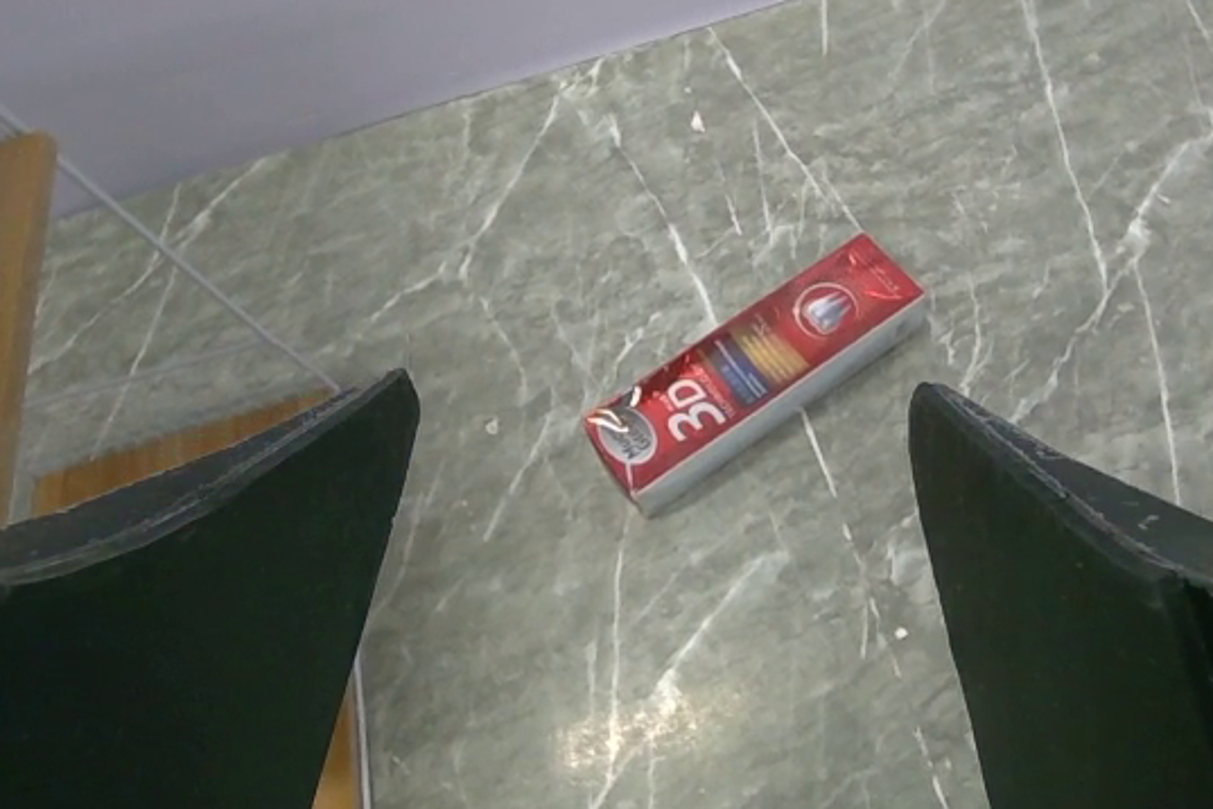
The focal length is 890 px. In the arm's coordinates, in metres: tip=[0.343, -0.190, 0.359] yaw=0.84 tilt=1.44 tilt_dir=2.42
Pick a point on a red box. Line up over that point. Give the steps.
Red box: pixel (769, 362)
Where the gripper would land: (751, 697)
Offset right in the picture ≈ 0.015 m
Offset up in the picture ≈ 0.163 m
Picture right, in the arm's axes = (cos(yaw), sin(yaw)) = (cos(0.84), sin(0.84)) = (0.667, 0.745)
Picture up, in the arm's axes = (-sin(yaw), cos(yaw)) = (-0.745, 0.667)
Move = offset right * picture right + offset up * picture up = 0.015 * (0.667, 0.745) + 0.163 * (-0.745, 0.667) = (-0.111, 0.120) m
New position = tip + move = (0.343, -0.190) + (-0.111, 0.120) = (0.232, -0.070) m
Distance to move = sqrt((-0.111)^2 + 0.120^2) = 0.163 m
Lined up before moving (within 0.02 m)? 0.163 >= 0.02, so no
